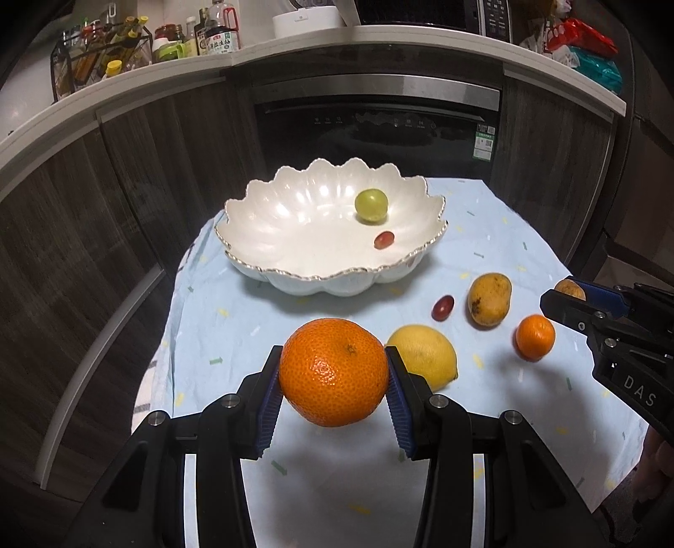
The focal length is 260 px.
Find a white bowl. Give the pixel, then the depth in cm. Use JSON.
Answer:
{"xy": [270, 236], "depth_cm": 35.1}

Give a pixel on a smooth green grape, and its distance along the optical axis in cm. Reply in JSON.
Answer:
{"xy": [371, 205], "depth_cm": 33.6}

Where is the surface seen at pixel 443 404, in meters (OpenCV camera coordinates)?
(0.035, 0.037, 0.071)

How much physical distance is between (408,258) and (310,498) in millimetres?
210

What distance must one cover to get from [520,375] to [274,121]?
0.70 m

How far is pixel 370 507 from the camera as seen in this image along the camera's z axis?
0.13 m

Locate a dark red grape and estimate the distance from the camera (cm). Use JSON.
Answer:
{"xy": [443, 308], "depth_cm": 24.5}

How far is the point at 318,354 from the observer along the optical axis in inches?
3.57

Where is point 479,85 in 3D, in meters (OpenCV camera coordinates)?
(0.297, -0.409, 0.344)

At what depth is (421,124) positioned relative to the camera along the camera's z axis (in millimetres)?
462

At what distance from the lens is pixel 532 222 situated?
0.51 meters

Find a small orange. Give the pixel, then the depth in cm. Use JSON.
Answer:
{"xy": [535, 336], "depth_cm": 18.7}

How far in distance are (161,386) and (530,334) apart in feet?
1.20

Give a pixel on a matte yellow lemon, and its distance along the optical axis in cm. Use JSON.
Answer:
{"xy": [423, 356], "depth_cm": 17.3}

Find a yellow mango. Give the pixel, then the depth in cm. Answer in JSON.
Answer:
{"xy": [490, 299], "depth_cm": 22.0}

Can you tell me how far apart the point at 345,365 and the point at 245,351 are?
0.584 feet

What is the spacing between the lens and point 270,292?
0.29 m

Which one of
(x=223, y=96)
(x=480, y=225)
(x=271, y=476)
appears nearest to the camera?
(x=271, y=476)

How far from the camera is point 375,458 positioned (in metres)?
0.16

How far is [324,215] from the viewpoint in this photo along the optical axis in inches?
15.32

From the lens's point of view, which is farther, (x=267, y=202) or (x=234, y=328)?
(x=267, y=202)

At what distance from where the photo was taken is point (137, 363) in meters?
0.41

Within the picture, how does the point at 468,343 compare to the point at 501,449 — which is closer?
the point at 501,449
